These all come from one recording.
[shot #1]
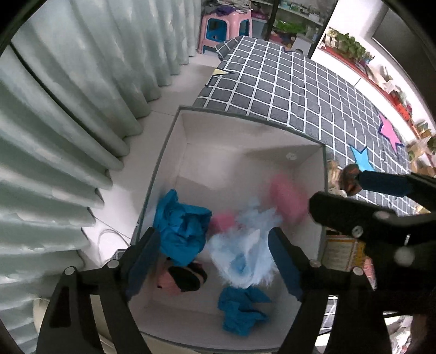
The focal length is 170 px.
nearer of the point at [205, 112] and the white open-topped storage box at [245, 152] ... point at [205, 112]
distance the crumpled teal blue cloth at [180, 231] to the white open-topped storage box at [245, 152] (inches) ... 6.5
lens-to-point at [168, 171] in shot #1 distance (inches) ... 8.2
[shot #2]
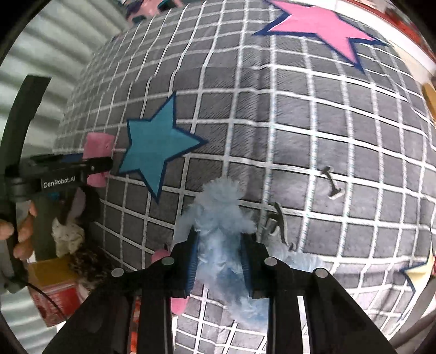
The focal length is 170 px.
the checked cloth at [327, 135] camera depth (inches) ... 5.2
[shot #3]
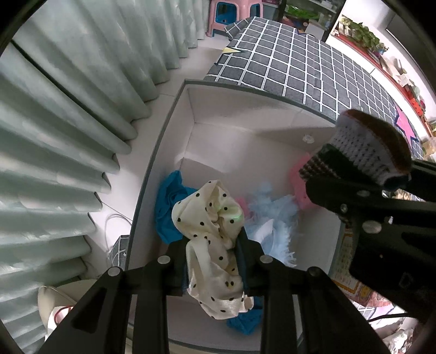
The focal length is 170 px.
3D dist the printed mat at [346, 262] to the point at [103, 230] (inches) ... 40.3
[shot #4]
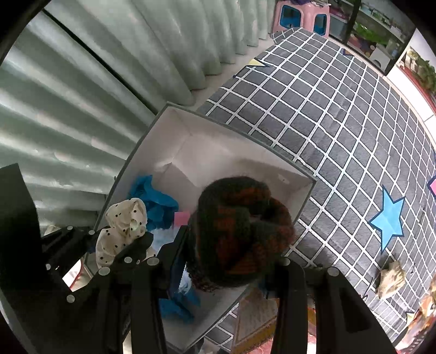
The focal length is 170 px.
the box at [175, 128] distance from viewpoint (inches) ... 9.3
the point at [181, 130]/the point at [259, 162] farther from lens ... point at [181, 130]
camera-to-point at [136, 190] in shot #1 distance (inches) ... 32.3
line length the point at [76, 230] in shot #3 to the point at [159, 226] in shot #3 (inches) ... 31.2
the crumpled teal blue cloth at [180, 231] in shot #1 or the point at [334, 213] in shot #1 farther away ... crumpled teal blue cloth at [180, 231] in shot #1
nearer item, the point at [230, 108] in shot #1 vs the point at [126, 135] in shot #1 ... point at [230, 108] in shot #1
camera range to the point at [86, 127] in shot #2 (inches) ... 9.4
